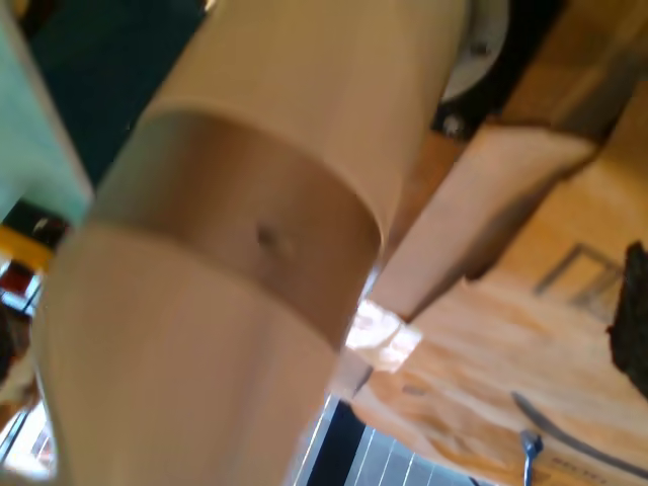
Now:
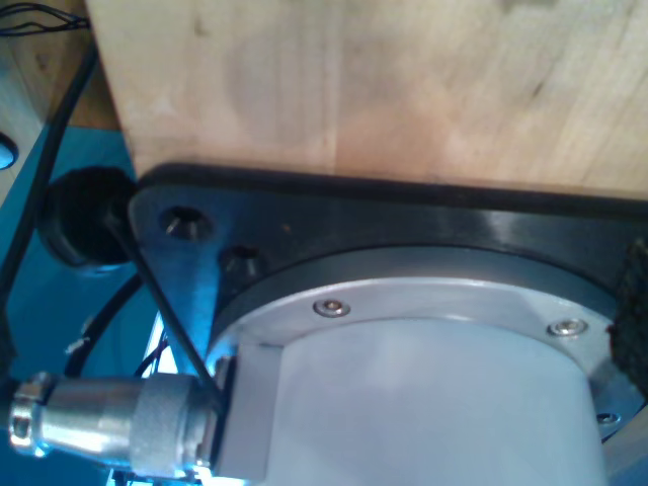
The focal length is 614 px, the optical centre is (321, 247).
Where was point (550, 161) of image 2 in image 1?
out of view
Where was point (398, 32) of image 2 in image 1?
out of view
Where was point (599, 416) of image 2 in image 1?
[481, 48]
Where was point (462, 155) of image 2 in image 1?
out of view
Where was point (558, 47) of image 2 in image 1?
out of view
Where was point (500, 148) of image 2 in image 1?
out of view
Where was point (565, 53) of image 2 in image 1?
out of view
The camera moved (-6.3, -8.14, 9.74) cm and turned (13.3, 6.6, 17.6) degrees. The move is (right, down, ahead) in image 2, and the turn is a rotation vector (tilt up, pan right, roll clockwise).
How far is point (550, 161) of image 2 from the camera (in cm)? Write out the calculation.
In image 1: out of view, so can't triangulate
Depth ≈ 12.4 cm
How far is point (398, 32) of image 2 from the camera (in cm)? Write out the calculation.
In image 1: out of view, so can't triangulate
Depth ≈ 10.4 cm
